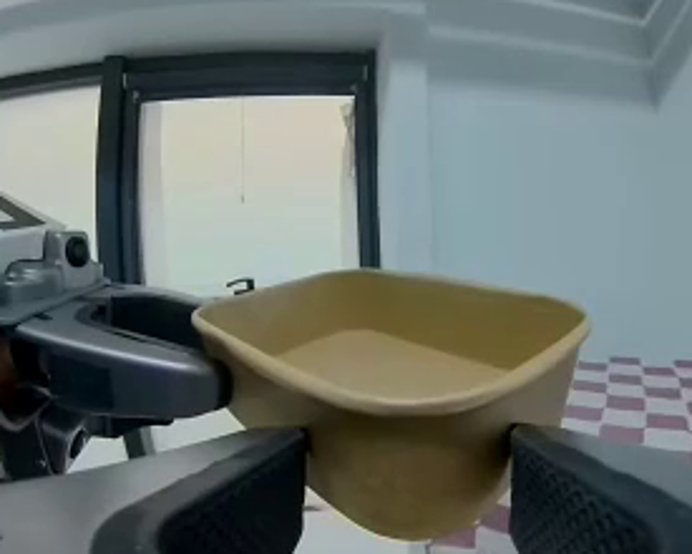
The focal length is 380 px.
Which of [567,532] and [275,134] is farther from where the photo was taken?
[275,134]

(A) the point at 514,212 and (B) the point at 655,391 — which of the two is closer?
(B) the point at 655,391

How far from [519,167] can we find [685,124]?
676 mm

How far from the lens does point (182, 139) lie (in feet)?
4.14

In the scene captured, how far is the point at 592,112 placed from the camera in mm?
1045

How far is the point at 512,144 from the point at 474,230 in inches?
11.77

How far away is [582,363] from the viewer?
929mm

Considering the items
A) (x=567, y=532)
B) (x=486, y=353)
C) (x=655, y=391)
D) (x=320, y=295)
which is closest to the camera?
(x=567, y=532)

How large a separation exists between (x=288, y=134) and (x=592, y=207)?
1077mm

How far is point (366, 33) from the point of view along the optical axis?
1.06 m

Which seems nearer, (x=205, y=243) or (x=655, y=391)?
(x=655, y=391)

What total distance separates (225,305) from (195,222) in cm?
123.7

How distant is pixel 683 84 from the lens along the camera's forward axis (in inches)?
35.60

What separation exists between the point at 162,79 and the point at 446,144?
972 mm

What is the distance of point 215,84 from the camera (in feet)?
3.89

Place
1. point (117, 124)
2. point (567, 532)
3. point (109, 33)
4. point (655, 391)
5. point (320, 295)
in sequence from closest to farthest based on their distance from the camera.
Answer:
point (567, 532), point (320, 295), point (655, 391), point (109, 33), point (117, 124)

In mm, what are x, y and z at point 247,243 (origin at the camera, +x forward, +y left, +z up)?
(1308, 339, 113)

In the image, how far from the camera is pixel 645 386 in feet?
2.38

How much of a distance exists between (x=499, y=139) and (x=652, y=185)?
2.182ft

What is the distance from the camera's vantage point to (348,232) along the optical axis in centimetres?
132.8

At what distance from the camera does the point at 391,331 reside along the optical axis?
185mm

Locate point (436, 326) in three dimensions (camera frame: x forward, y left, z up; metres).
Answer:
(0.165, -0.040, -0.022)

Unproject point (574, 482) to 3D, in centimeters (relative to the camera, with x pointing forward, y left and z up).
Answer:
(6.2, -4.3, -4.1)
